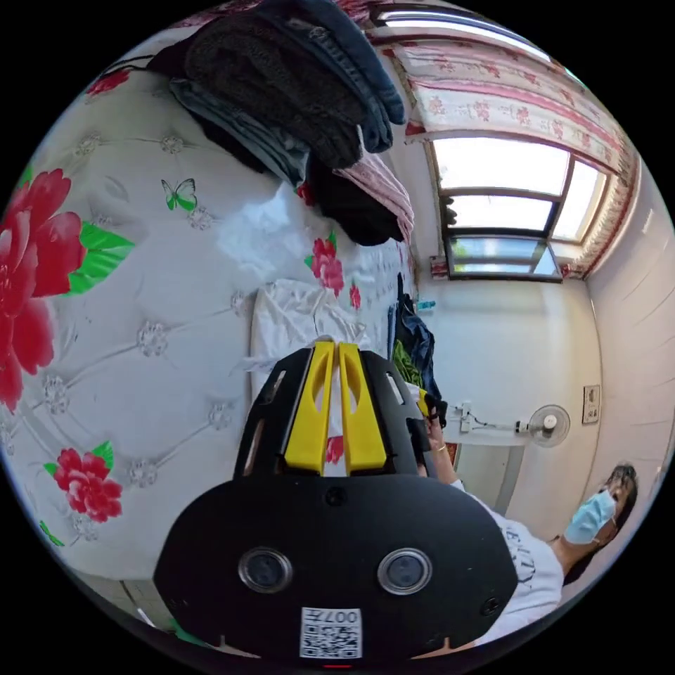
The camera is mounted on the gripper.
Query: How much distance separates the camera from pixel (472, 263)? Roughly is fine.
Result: About 210 centimetres
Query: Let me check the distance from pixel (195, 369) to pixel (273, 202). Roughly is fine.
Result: About 30 centimetres
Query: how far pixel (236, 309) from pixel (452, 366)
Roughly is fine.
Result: About 239 centimetres
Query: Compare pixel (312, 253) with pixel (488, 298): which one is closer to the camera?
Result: Pixel (312, 253)
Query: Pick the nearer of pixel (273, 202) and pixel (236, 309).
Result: Pixel (236, 309)
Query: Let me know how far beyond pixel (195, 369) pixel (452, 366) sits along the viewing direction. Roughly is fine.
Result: About 192 centimetres
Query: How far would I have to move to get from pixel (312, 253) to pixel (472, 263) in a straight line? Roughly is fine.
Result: About 260 centimetres
